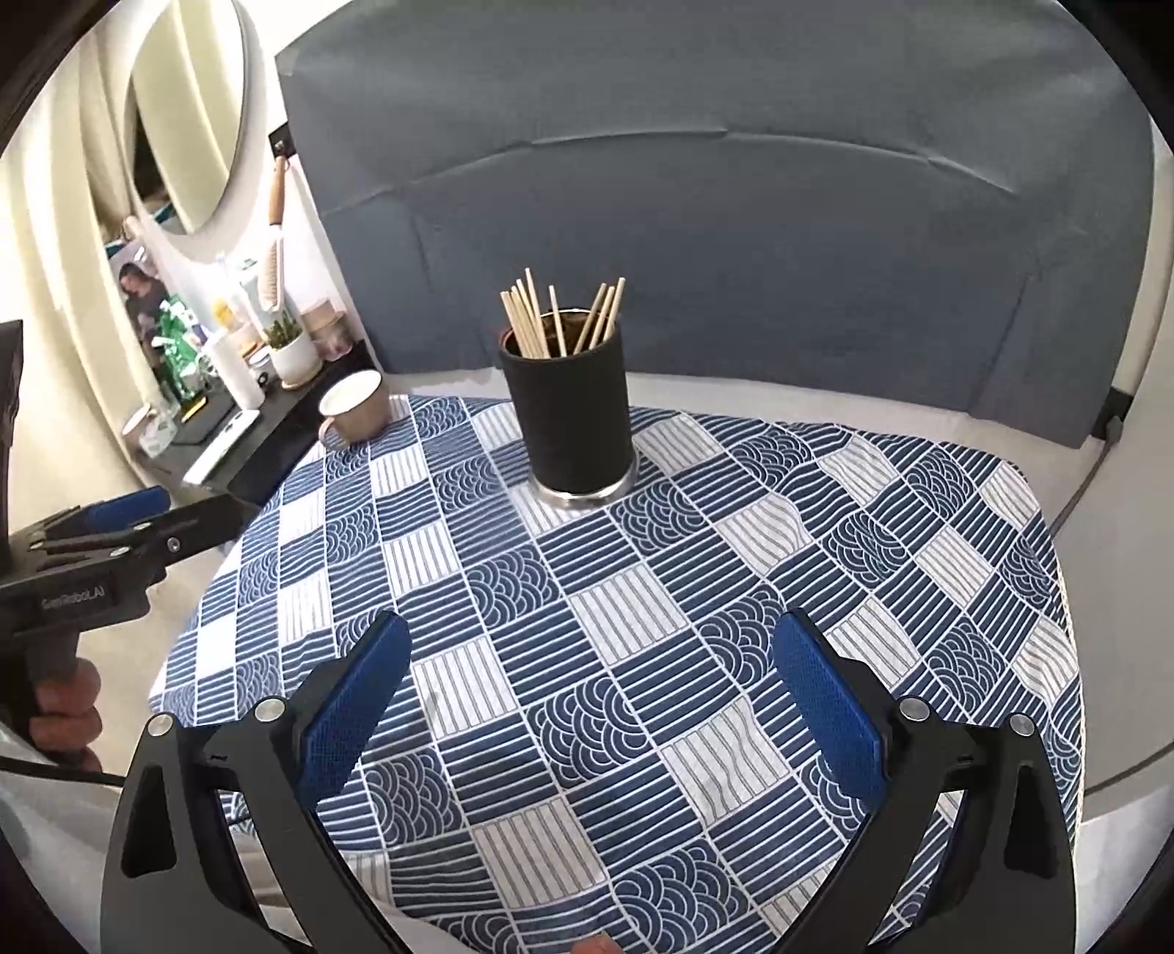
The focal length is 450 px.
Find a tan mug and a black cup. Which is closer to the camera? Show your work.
Tan mug: at (356, 409), depth: about 53.2 cm
Black cup: at (569, 402), depth: about 36.3 cm
Depths: 36.3 < 53.2
Closer to the camera: black cup
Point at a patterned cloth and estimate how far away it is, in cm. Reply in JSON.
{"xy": [593, 750], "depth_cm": 28.1}
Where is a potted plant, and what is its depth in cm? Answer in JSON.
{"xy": [295, 356], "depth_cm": 58.3}
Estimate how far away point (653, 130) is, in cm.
34.2
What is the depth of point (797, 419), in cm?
49.0
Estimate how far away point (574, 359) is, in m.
0.335
